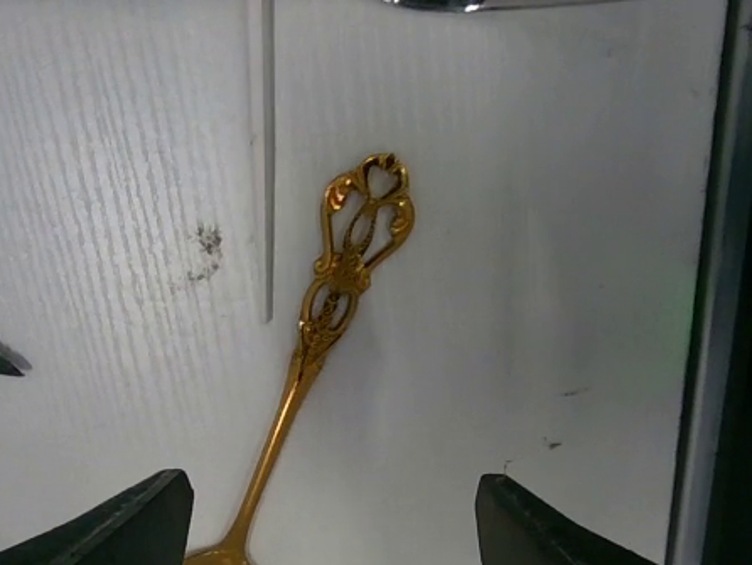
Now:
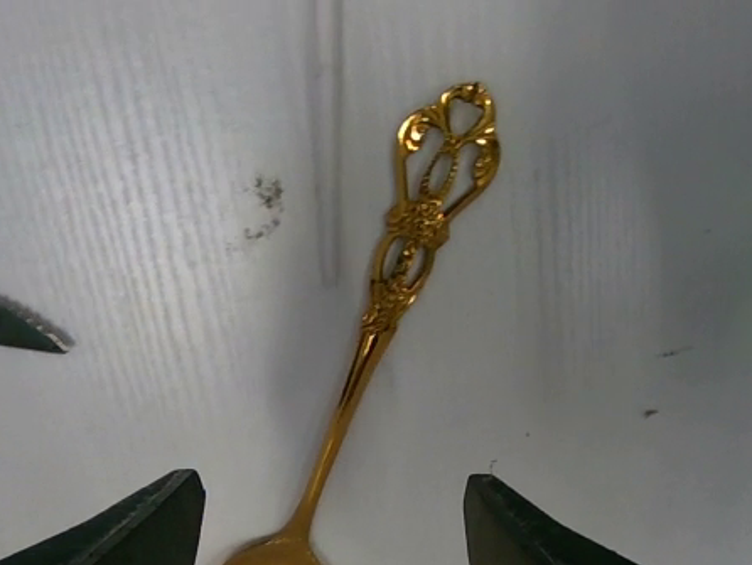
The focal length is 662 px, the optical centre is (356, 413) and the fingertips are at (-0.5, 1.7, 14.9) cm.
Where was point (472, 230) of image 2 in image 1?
[391, 278]
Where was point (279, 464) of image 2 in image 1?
[218, 481]
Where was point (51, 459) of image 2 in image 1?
[7, 472]
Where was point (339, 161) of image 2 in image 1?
[272, 215]
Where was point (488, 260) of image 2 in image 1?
[405, 306]
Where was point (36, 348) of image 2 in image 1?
out of view
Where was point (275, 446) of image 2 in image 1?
[215, 464]
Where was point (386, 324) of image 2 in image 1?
[314, 361]
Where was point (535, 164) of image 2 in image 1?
[446, 223]
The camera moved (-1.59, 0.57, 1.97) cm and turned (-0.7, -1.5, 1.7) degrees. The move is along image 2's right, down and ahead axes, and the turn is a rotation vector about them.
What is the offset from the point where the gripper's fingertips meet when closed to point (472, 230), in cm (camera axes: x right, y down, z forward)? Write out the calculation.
Same point in image 1: (391, 278)
Lens distortion: small
Corrected for the turn = (391, 278) rotated by (0.7, 1.5, -1.7) degrees = (404, 268)
Disparity in x = 404 - 472 = -68 px
Pixels from centre = 404 - 356 = 48 px
Depth = (focal length * move right - pixels from centre * move ahead) / disparity = (662 * (-1.59) - 48 * 1.97) / (-68) = (-1052.58 - 94.56) / (-68) = -1147.14 / (-68) = 16.9 cm
Right of the camera = (x - centre x) * depth / focal length = (472 - 356) * 16.9 / 662 = 3.0 cm
Down from the camera = (y - centre y) * depth / focal length = (230 - 413) * 16.9 / 662 = -4.7 cm
From the fingertips = (right, down, depth) - fingertips = (3.0, -4.7, 16.9) - (-0.5, 1.7, 14.9) = (3.5, -6.4, 2.0) cm
Between the fingers? no
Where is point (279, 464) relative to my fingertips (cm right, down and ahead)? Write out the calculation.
Same point in image 1: (218, 481)
Lens distortion: small
Corrected for the turn = (218, 481) rotated by (0.7, 1.5, -1.7) degrees = (238, 476)
Disparity in x = 238 - 279 = -41 px
Pixels from centre = 238 - 356 = -118 px
Depth = (focal length * move right - pixels from centre * move ahead) / disparity = (662 * (-1.59) - (-118) * 1.97) / (-41) = (-1052.58 - (-232.46)) / (-41) = -820.12 / (-41) = 20.0 cm
Right of the camera = (x - centre x) * depth / focal length = (279 - 356) * 20.0 / 662 = -2.3 cm
Down from the camera = (y - centre y) * depth / focal length = (464 - 413) * 20.0 / 662 = 1.5 cm
From the fingertips = (right, down, depth) - fingertips = (-2.3, 1.5, 20.0) - (-0.5, 1.7, 14.9) = (-1.8, -0.2, 5.1) cm
Between the fingers? no
